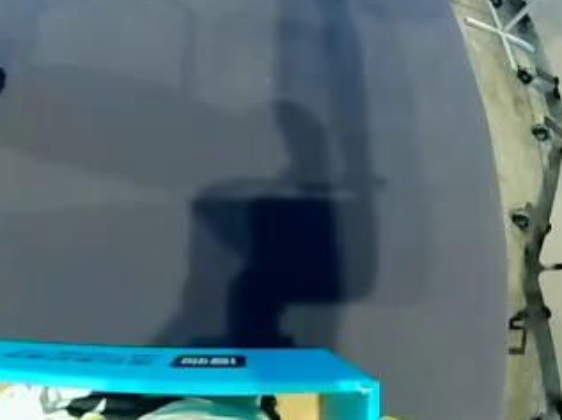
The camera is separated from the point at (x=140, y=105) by 0.385 m.
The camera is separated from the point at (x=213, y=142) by 0.383 m.
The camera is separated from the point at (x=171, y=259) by 0.350 m.
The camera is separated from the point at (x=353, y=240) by 0.375 m.
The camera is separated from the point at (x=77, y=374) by 0.196 m.
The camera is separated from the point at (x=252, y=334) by 0.342 m.
